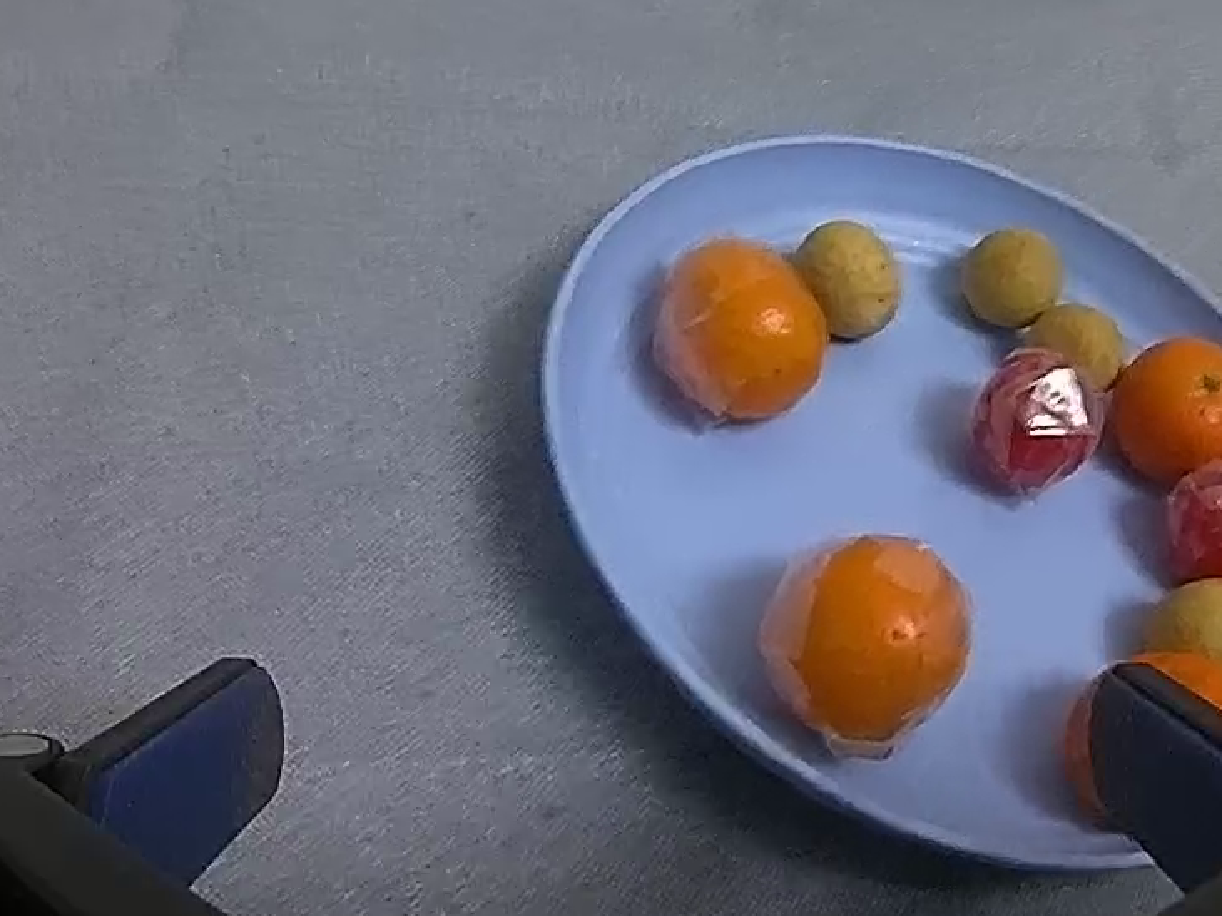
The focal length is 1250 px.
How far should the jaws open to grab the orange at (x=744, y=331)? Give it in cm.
3.6

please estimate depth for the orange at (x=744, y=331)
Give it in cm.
26.5

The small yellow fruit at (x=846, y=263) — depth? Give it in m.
0.295

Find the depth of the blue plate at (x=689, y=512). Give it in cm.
25.9

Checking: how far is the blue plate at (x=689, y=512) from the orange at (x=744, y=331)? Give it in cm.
4.0

